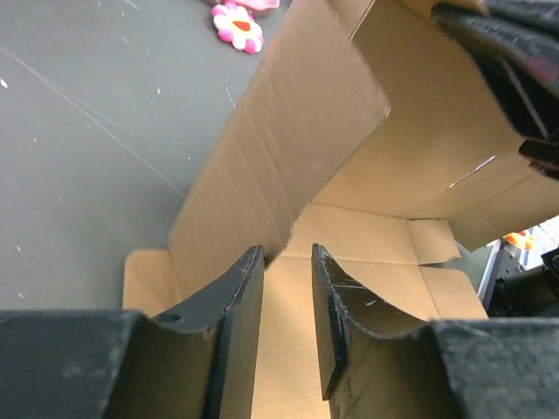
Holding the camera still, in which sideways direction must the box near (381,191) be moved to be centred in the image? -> left
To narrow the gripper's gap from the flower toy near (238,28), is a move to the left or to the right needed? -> left
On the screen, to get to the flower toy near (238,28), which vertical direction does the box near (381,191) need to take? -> up
